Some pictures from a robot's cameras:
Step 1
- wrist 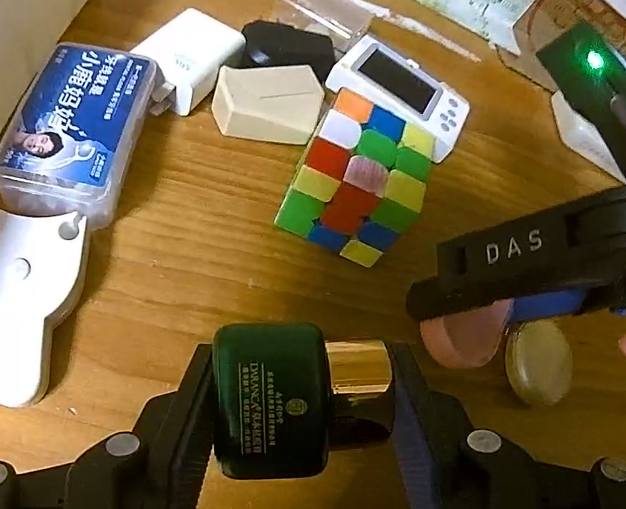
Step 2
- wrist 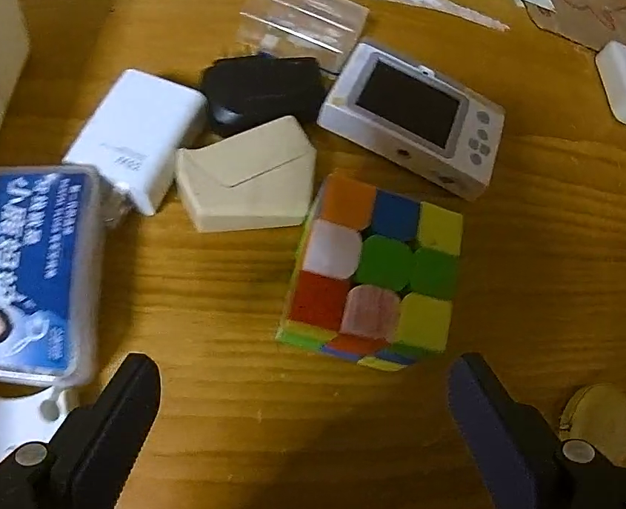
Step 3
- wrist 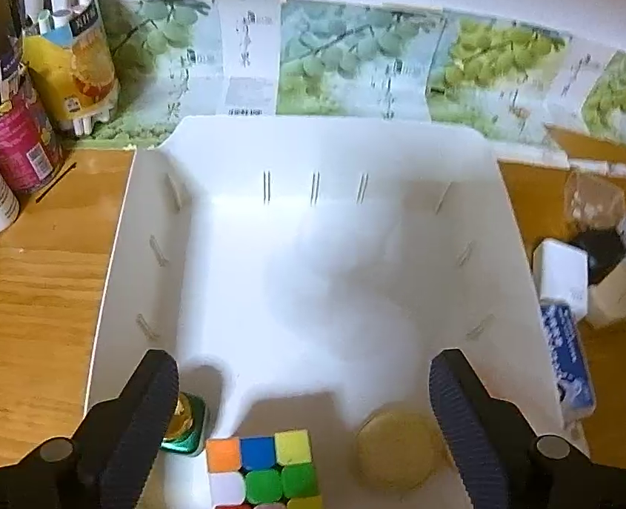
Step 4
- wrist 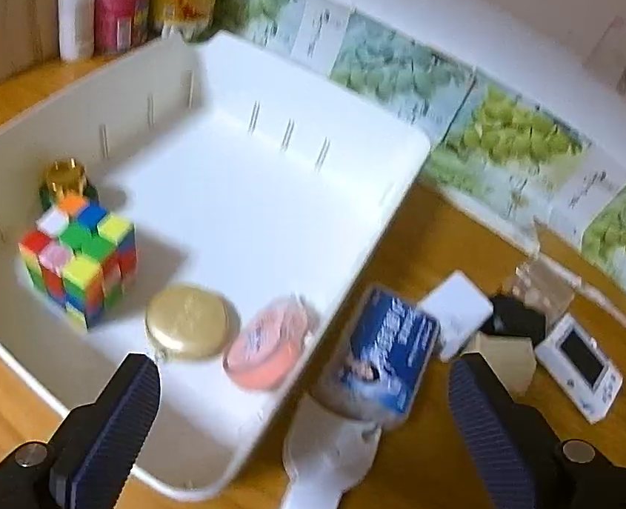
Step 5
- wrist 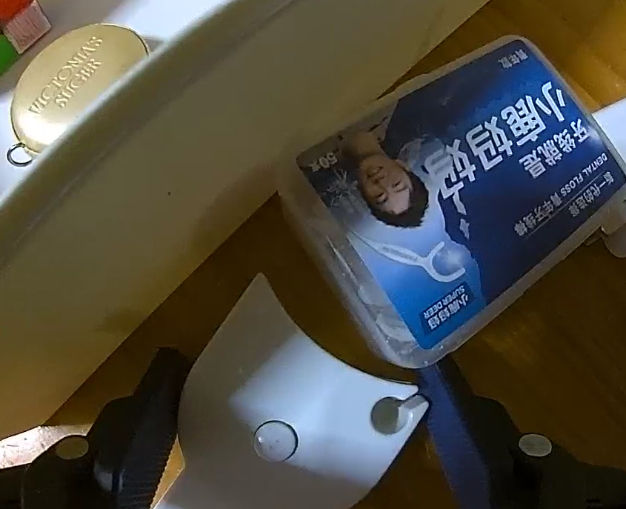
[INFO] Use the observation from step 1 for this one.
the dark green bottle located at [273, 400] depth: 3.8 inches
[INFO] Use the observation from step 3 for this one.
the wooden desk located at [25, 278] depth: 12.4 inches
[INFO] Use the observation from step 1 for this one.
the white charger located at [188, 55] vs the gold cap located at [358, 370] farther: The white charger
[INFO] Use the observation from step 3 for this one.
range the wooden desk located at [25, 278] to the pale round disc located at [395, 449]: 11.9 inches
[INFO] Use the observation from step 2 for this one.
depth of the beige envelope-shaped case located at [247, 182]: 7.4 inches
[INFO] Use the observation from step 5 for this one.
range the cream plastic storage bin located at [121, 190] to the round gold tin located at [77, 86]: 3.5 inches
